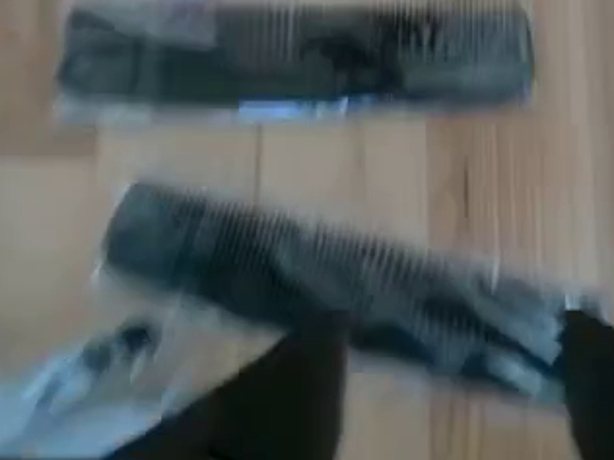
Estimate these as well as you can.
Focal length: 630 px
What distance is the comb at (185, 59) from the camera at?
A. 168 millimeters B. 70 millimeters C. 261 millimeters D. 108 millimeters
A.
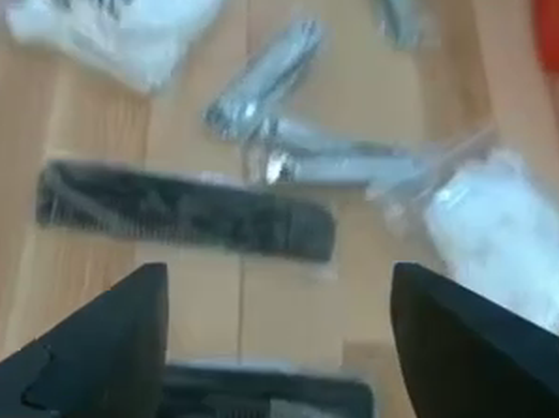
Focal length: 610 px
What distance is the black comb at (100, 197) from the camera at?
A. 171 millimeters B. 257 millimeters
B.
